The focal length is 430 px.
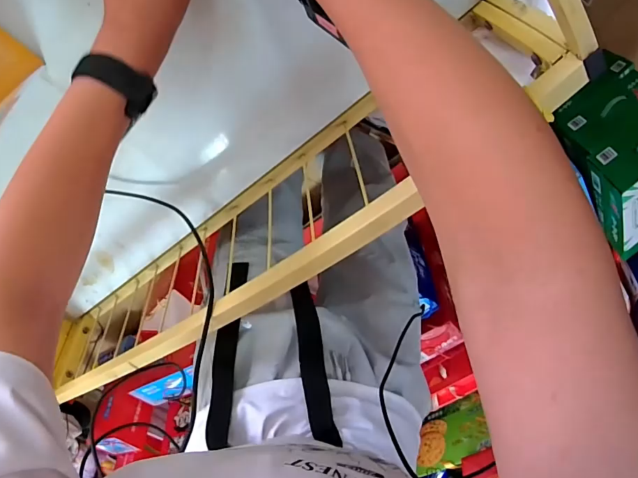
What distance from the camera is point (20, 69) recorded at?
34.7 cm

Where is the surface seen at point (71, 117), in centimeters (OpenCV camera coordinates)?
(-15.4, -7.8, 23.1)

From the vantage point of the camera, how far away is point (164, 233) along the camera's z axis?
56.4 cm

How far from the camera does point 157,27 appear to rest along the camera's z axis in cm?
28.7

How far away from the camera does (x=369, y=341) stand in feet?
1.913

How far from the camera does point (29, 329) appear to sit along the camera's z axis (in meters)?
0.213

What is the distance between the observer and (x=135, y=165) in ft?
1.571

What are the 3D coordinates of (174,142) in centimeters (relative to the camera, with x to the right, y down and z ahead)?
(-16.3, -11.2, 46.5)

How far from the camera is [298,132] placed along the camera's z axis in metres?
0.477

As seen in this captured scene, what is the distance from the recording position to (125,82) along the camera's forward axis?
0.900 feet

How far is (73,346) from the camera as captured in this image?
2.164ft
